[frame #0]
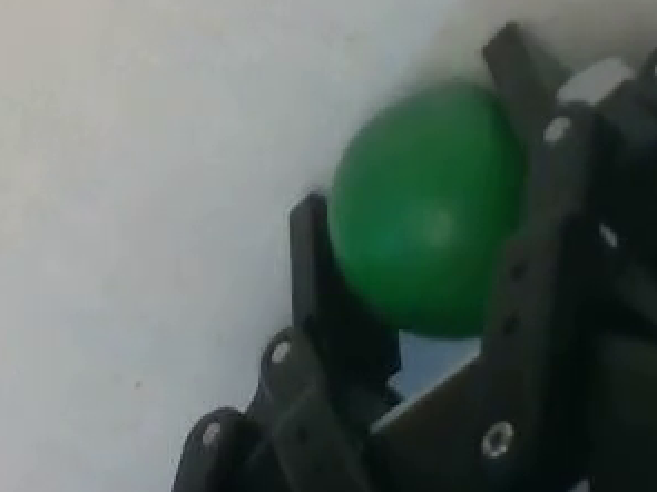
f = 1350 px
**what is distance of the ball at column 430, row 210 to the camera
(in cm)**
Its depth is about 23.6 centimetres.

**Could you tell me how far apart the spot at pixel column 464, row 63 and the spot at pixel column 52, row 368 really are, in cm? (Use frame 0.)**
Around 12.1 centimetres, point to point.

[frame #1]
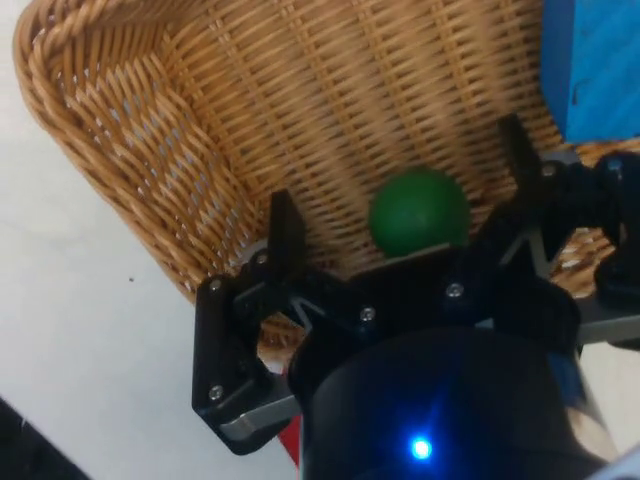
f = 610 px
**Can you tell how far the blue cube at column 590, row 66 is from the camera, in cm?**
19.0 centimetres from the camera.

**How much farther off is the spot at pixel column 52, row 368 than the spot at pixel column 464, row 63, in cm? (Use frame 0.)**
5.5 centimetres more distance.

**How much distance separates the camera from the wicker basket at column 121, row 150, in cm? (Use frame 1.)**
24.4 centimetres from the camera.

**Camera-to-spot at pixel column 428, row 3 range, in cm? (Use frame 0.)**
Maybe 24.6 centimetres.

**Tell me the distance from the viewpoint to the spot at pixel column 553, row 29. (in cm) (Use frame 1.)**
21.2 centimetres.

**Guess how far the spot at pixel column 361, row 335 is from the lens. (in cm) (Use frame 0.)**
Close to 25.9 centimetres.

